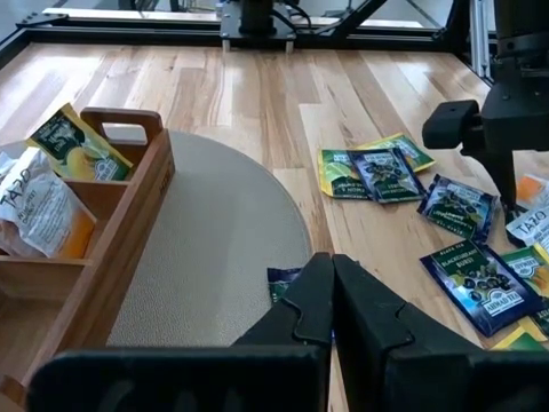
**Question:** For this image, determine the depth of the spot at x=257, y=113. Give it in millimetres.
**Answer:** Approx. 477 mm.

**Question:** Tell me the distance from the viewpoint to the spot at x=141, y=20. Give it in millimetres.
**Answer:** Approx. 673 mm.

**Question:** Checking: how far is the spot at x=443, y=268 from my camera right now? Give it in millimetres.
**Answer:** Approx. 286 mm.

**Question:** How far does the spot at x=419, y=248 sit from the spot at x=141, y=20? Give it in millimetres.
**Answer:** Approx. 628 mm.

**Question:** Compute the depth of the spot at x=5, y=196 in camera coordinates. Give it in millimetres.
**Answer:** Approx. 234 mm.

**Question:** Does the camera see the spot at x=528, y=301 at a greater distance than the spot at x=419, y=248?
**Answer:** Nope.

